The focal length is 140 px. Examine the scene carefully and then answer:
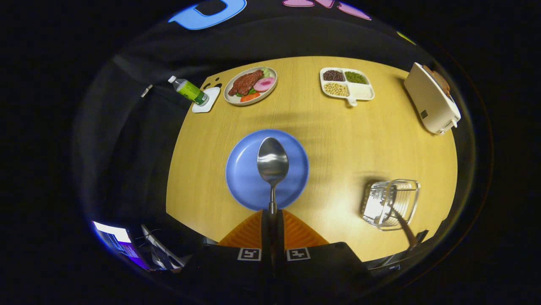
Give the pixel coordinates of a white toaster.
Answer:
(432, 99)

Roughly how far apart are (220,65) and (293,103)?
0.53 metres

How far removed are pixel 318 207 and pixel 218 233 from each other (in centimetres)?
31.1

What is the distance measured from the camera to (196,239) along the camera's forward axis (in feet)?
3.30

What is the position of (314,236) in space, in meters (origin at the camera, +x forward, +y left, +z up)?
(0.085, -0.030, -0.067)

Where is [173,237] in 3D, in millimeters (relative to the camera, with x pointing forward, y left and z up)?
(764, 877, -794)

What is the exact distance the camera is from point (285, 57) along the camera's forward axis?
18.52 inches

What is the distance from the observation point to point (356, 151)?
278 mm

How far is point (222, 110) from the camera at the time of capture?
45.4 centimetres

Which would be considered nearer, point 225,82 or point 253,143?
point 253,143

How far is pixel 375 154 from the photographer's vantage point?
0.851 feet

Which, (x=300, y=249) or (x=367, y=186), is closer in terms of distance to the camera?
(x=300, y=249)

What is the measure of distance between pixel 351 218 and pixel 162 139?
1.09 metres

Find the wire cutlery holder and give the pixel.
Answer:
(391, 203)

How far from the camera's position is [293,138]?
0.31 meters

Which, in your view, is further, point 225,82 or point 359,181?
point 225,82

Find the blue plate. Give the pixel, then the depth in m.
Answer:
(241,169), 0.350 m

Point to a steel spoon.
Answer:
[272,163]

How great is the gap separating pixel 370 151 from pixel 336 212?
0.18 metres

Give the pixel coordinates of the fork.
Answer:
[405, 231]

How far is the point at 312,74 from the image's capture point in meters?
0.38

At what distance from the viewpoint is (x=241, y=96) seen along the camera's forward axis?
1.406 ft

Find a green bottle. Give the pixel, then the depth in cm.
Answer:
(189,90), 39.9 cm
